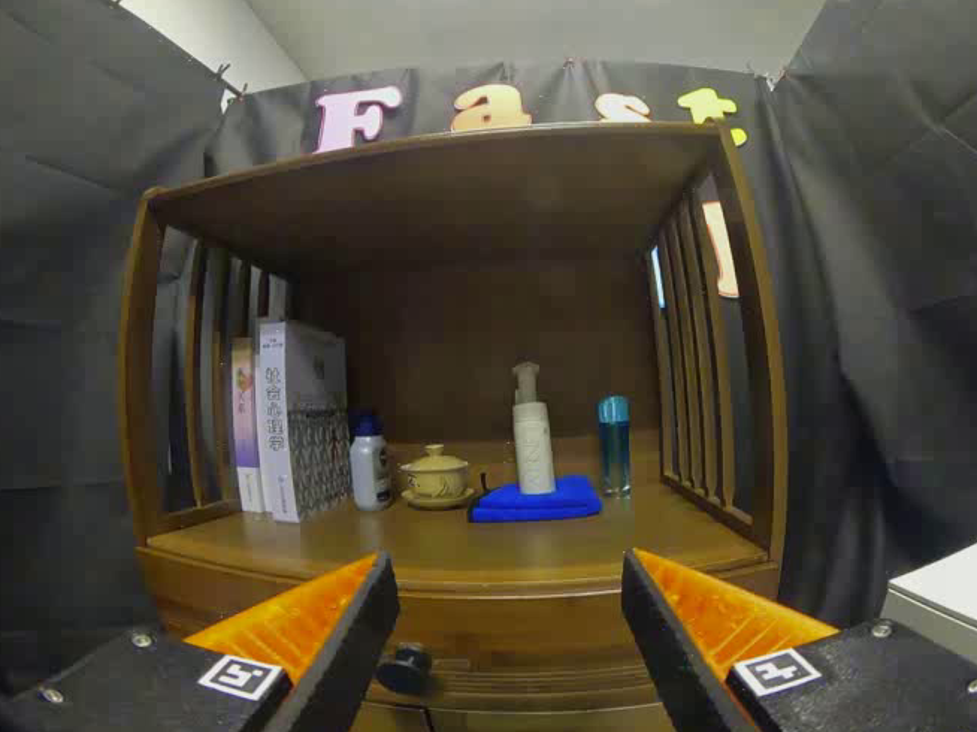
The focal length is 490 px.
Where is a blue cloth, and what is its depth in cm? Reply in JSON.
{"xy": [508, 505], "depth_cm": 49.3}
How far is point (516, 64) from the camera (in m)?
1.387
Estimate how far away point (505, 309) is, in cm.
70.7
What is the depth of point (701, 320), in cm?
47.2
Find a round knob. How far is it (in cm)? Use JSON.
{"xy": [408, 670], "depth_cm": 27.6}
